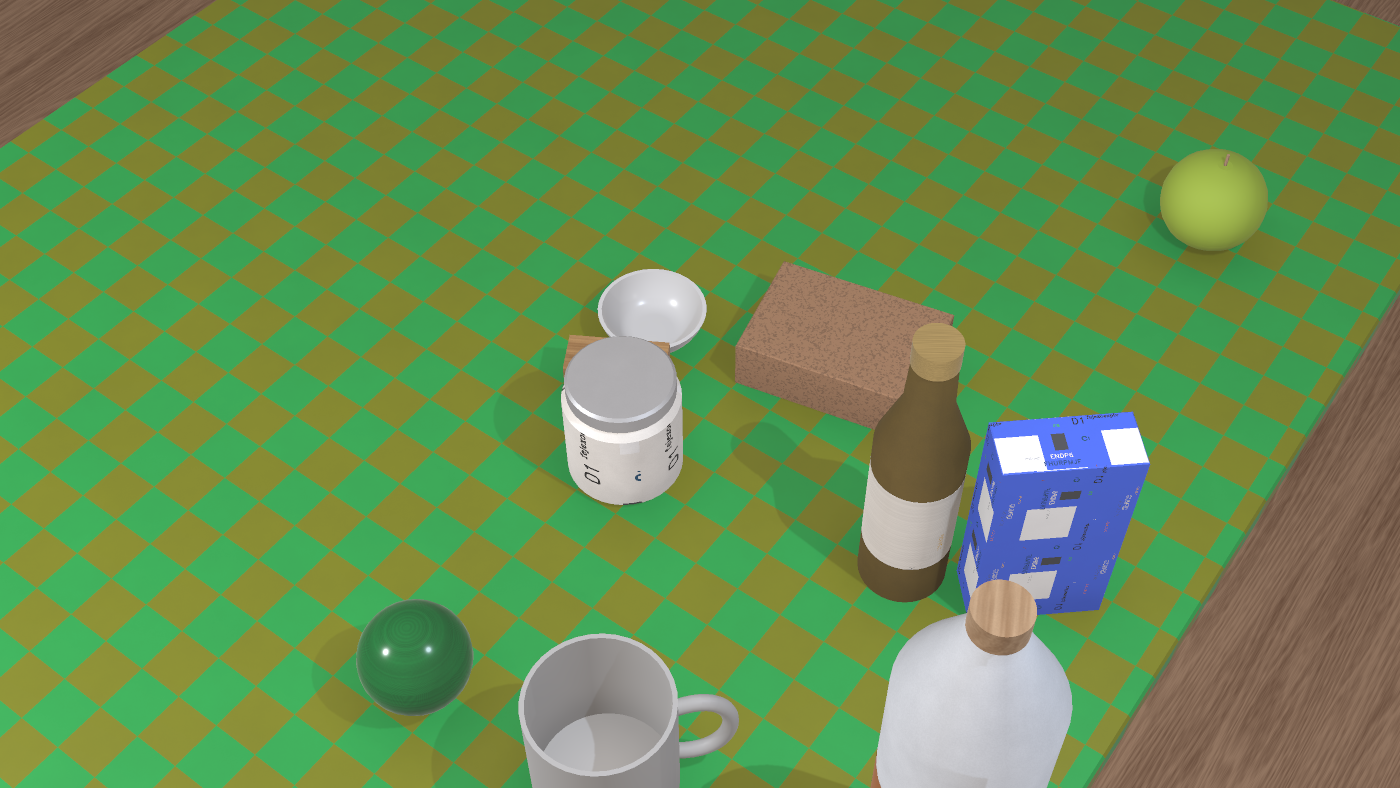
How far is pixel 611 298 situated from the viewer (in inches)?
48.85

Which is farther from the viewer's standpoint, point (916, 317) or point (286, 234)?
point (286, 234)

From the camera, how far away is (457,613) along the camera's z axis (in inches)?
42.97

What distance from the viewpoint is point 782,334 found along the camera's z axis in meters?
1.188

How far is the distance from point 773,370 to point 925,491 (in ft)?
0.721

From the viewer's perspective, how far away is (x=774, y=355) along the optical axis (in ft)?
3.857

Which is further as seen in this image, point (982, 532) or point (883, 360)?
point (883, 360)

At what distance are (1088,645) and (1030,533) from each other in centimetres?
11.4

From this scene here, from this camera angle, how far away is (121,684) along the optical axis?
105.9 centimetres

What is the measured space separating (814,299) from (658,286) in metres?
0.125

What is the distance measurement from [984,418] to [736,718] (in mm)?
336

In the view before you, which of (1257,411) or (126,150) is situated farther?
(126,150)

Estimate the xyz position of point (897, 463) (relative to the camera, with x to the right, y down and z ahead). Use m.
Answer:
(0.119, 0.042, 0.989)

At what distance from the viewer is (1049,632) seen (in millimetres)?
1081

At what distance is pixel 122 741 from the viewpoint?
1033 millimetres

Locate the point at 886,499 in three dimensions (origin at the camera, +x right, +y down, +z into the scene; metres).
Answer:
(0.116, 0.065, 1.018)

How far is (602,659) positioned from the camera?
38.87 inches

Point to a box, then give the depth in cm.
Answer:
(831,344), 118.2 cm
